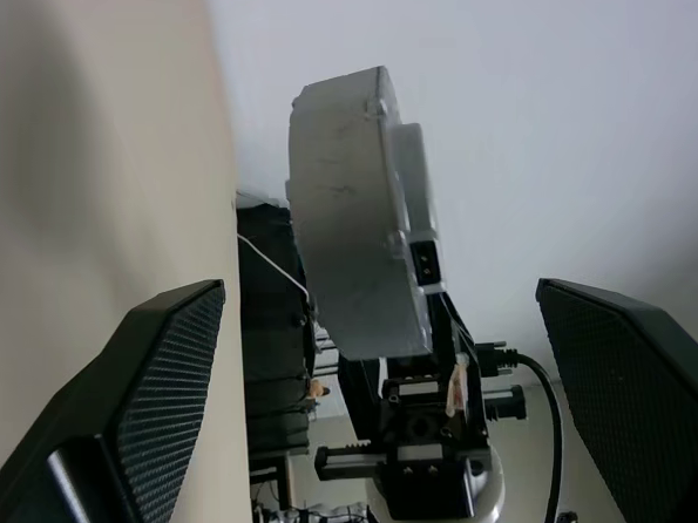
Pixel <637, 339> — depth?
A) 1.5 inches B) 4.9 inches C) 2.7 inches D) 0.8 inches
C) 2.7 inches

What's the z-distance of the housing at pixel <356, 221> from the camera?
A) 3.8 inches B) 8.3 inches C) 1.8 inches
A) 3.8 inches

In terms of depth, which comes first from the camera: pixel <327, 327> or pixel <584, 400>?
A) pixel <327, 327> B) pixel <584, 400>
B) pixel <584, 400>

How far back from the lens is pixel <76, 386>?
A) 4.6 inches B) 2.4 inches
B) 2.4 inches

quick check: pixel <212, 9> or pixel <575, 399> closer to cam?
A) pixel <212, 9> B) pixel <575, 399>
B) pixel <575, 399>

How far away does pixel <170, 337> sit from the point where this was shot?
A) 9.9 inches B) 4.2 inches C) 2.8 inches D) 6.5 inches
C) 2.8 inches

